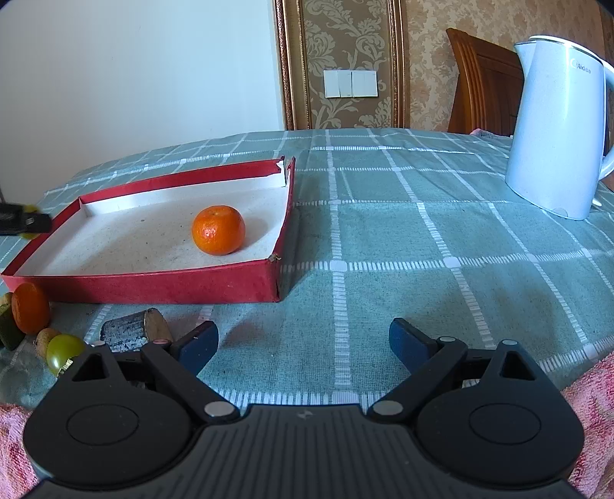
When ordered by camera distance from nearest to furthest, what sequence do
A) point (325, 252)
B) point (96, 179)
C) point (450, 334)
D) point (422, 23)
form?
1. point (450, 334)
2. point (325, 252)
3. point (96, 179)
4. point (422, 23)

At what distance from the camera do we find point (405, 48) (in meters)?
0.71

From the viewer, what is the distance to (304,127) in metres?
0.80

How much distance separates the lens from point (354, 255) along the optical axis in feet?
0.72

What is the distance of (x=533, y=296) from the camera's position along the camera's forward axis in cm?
16.3

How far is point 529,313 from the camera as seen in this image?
0.15 meters

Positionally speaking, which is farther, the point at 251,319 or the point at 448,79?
the point at 448,79

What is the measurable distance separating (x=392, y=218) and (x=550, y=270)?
0.526 ft

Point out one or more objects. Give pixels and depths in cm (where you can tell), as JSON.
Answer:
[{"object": "orange", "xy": [30, 313]}, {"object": "checked cloth", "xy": [384, 215], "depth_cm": 26.7}, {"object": "white kettle", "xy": [557, 126]}]

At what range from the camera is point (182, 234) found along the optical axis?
26.4 cm

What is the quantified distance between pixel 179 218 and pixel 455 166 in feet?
1.27

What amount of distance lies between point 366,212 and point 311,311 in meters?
0.14

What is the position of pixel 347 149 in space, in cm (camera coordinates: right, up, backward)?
(7.1, 17.7, -45.0)

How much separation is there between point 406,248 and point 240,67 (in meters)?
0.82

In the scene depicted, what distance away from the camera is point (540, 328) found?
14.0 centimetres

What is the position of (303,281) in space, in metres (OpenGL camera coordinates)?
(-0.001, -0.018, -0.199)

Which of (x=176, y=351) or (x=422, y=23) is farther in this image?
(x=422, y=23)

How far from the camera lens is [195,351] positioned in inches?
4.12
